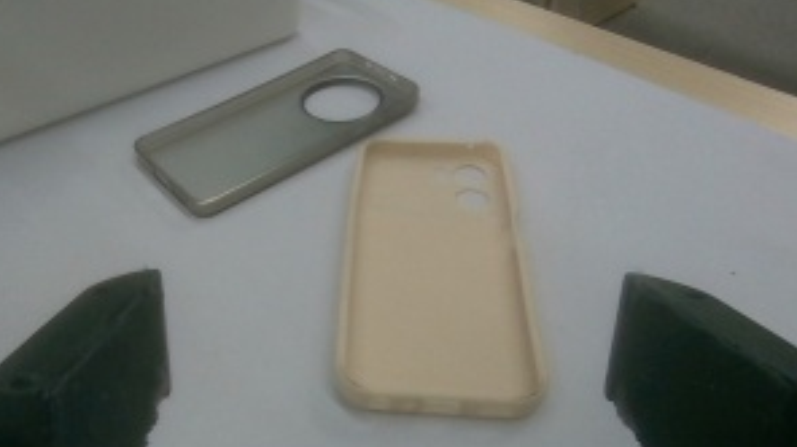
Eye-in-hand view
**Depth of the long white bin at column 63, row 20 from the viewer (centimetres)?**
33.3

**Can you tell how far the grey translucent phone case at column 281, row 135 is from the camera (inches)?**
13.9

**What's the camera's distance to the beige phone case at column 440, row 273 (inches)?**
10.7

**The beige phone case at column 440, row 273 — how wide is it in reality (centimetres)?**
8.3

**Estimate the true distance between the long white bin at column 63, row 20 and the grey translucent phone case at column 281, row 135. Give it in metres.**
0.140

